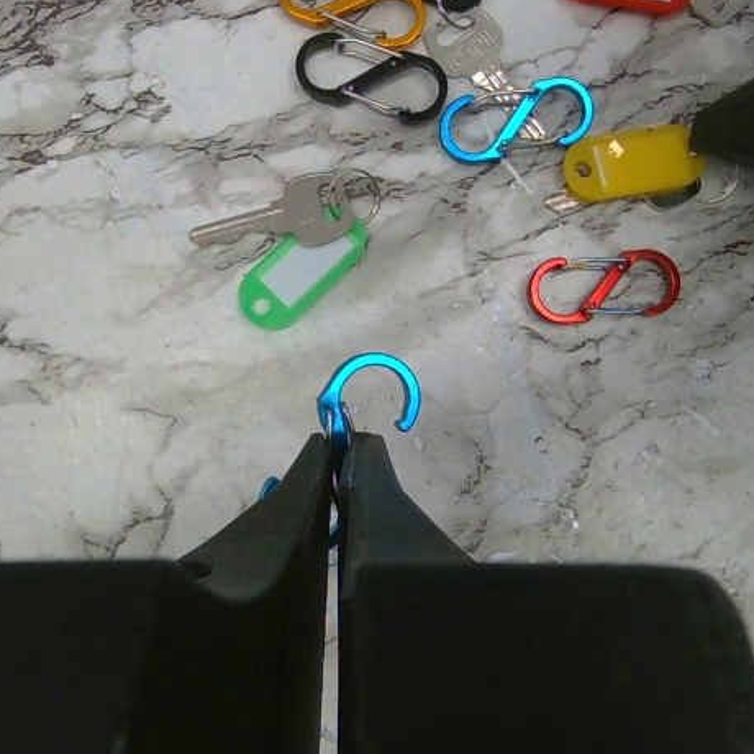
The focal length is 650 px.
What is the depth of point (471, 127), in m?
0.216
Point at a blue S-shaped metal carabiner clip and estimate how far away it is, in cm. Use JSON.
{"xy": [559, 82], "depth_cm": 21.1}
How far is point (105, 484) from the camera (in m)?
0.205
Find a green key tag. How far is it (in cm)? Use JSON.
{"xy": [290, 279], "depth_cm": 20.8}
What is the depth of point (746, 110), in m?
0.190
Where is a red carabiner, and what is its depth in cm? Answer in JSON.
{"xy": [615, 266], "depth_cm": 21.1}
